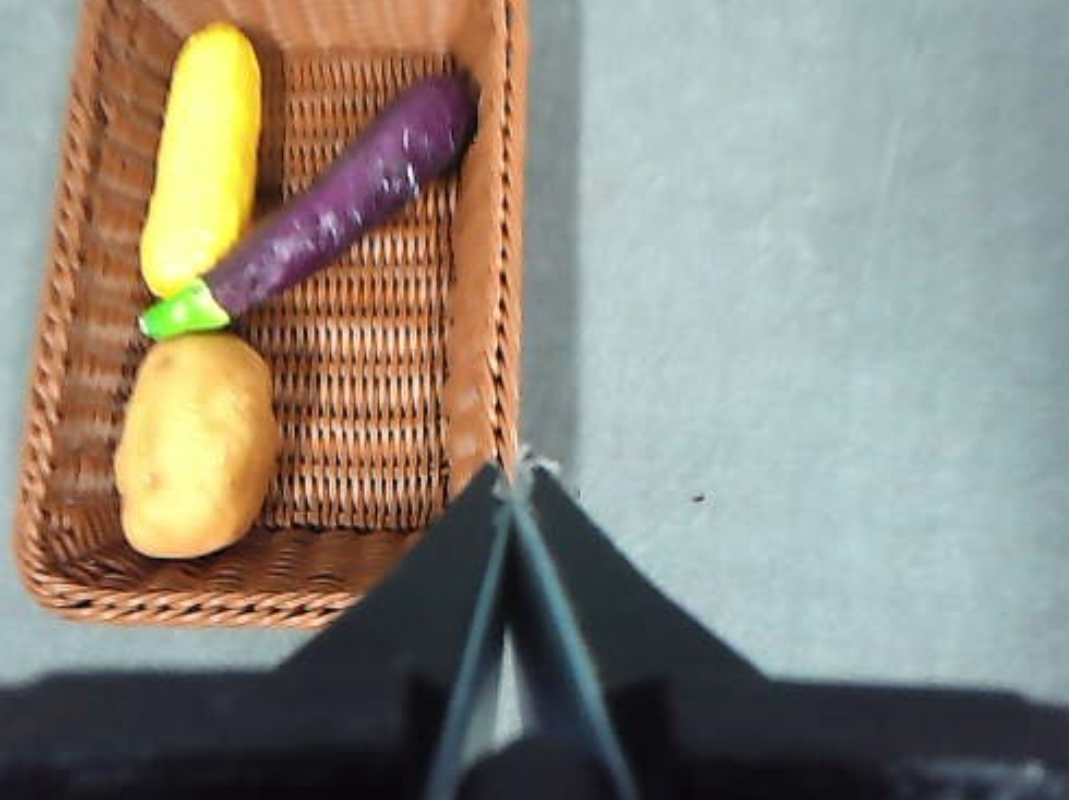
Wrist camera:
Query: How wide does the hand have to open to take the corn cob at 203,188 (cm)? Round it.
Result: 4 cm.
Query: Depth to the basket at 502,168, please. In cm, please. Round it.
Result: 40 cm.
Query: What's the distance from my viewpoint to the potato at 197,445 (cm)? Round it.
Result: 38 cm.
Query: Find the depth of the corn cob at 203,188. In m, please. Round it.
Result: 0.42 m.
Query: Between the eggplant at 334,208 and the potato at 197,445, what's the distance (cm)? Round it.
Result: 11 cm.
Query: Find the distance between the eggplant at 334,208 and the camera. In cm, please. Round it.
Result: 41 cm.
